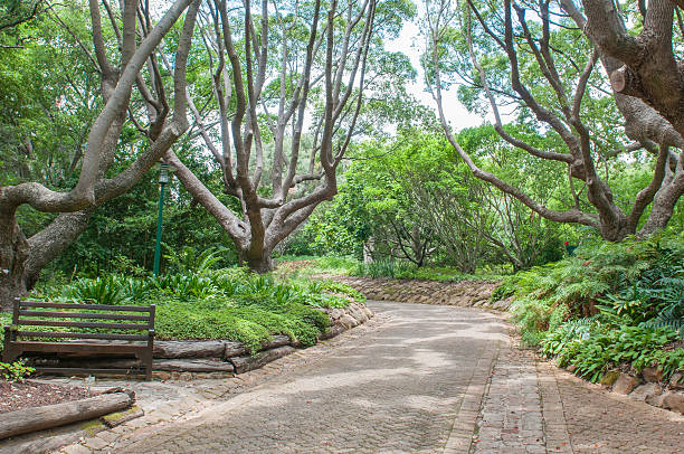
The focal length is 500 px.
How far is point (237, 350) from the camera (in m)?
6.336
